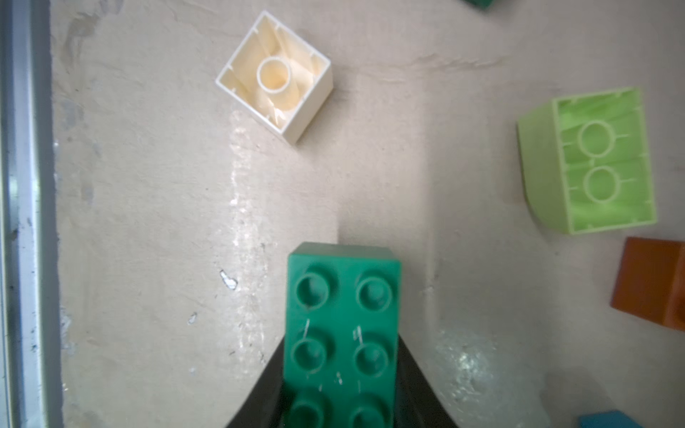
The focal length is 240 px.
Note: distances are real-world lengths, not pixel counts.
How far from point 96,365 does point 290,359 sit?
0.119 metres

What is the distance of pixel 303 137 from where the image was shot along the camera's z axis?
0.368ft

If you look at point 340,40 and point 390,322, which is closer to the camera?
point 390,322

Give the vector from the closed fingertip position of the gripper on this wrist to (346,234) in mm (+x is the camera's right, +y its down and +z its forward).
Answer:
(3, -41, 16)

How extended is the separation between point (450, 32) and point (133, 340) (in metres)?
0.201

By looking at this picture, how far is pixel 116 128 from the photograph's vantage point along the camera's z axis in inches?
4.45

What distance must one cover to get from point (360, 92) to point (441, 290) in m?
0.093

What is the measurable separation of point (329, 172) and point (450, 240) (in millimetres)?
63

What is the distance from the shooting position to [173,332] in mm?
113

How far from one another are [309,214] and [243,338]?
2.46 inches

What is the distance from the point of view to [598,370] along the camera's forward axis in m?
0.111

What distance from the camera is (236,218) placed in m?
0.112

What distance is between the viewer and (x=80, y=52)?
11.3 cm

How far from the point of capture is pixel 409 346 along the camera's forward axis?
0.111m

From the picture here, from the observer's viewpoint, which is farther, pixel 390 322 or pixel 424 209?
pixel 424 209

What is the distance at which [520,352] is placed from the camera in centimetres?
11.1

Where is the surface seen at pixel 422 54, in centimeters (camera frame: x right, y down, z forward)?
(3.9, -6.8, 11.2)

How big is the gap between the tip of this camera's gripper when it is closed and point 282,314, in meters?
0.033

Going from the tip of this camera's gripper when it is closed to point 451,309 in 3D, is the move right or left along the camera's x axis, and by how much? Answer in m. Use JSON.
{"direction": "right", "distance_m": 0.052}

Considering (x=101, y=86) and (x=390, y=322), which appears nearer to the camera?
(x=390, y=322)

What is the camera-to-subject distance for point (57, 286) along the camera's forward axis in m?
0.114

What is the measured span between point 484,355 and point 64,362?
0.198 m

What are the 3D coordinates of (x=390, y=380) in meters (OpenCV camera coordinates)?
(0.013, 0.041, 0.062)

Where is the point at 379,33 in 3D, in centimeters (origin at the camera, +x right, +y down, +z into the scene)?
(1.9, -7.7, 11.2)

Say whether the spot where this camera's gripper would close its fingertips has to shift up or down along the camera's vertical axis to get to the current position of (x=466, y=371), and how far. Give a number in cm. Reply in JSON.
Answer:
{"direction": "down", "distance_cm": 1.8}
